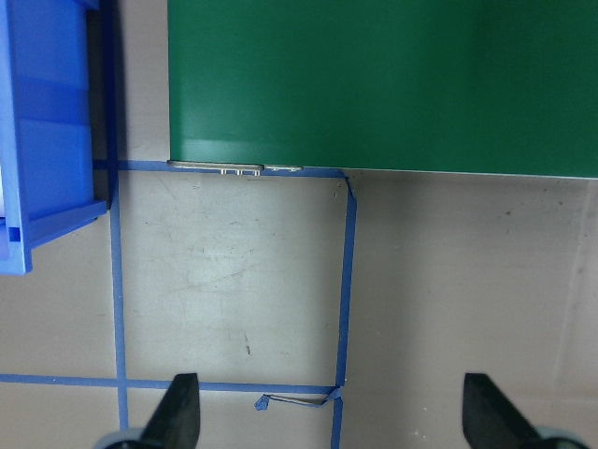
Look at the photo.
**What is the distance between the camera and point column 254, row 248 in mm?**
The depth is 447 millimetres.

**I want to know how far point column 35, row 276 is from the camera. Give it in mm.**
Roughly 451 millimetres.

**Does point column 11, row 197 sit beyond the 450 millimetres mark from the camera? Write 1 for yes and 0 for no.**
0

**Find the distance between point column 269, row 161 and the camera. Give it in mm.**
Its depth is about 359 millimetres.

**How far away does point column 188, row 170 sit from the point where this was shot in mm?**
Around 430 millimetres.

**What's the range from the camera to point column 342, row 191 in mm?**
436 millimetres.

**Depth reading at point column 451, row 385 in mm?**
The depth is 479 millimetres.

